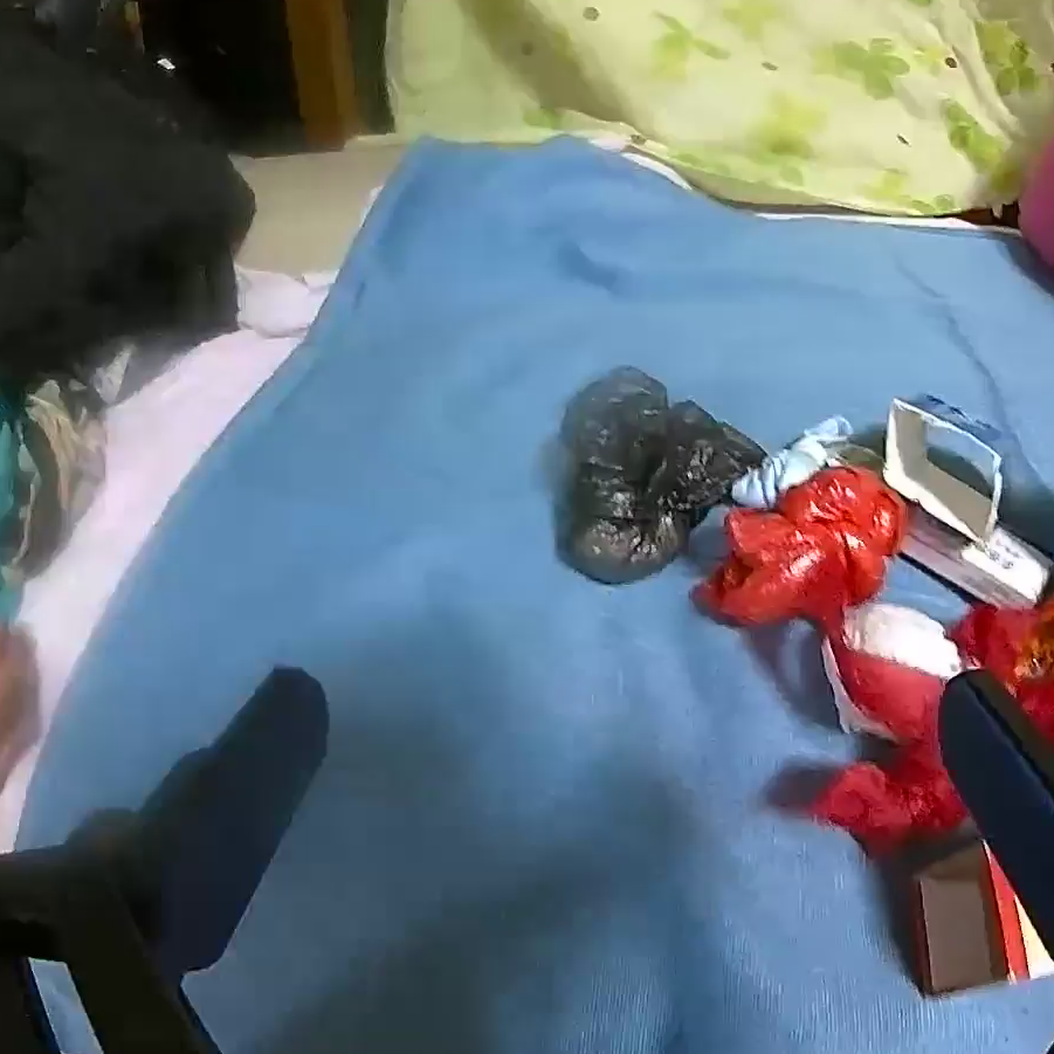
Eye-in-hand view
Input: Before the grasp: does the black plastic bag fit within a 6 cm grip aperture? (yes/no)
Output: no
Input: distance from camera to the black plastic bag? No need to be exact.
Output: 33 cm
